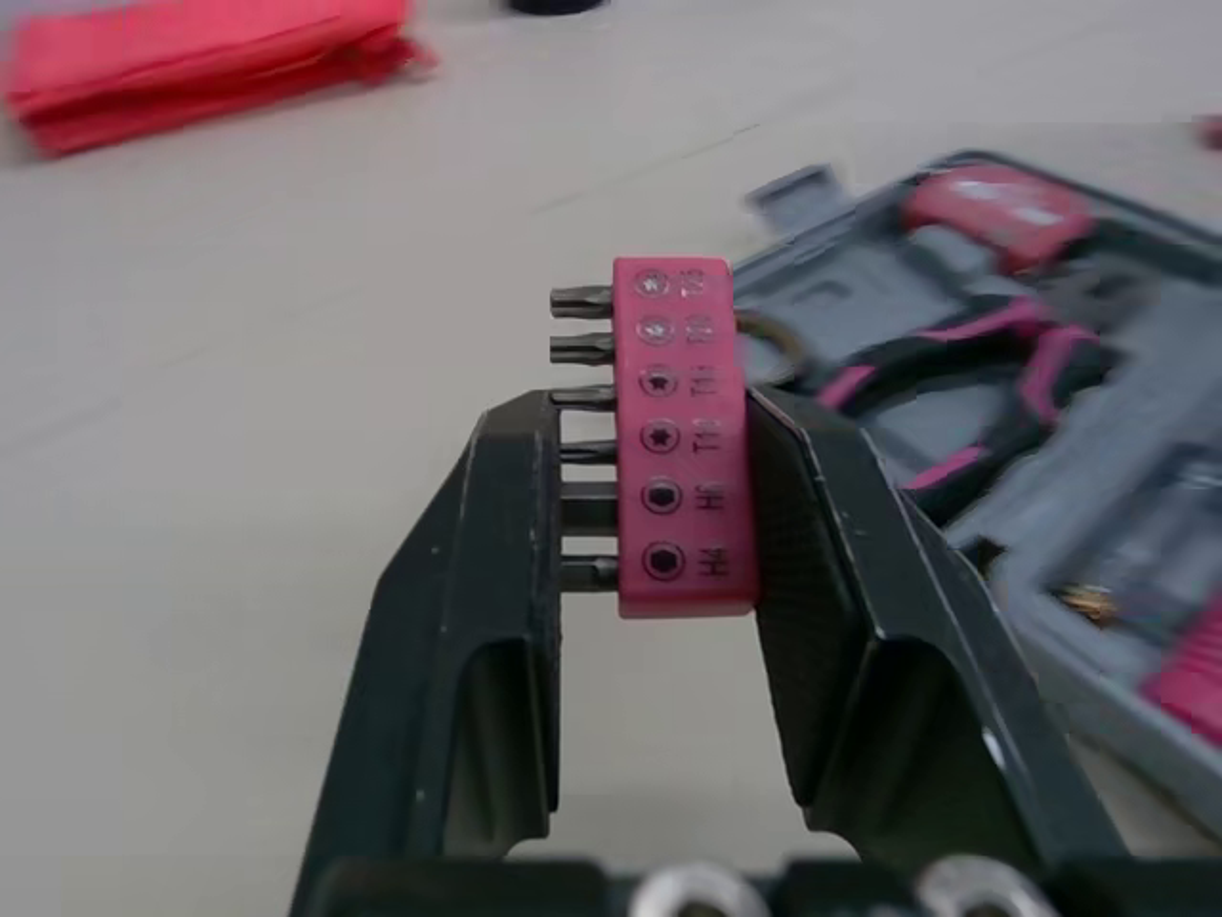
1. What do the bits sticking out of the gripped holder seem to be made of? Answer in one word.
Metal
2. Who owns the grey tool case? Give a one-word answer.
Unknown
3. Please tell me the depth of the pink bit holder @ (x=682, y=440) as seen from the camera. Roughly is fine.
0.09 metres.
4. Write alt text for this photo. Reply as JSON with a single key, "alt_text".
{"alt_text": "A dark gripper holds a pink holder of screwdriver bits above a pale surface, with an open grey tool case to the right."}
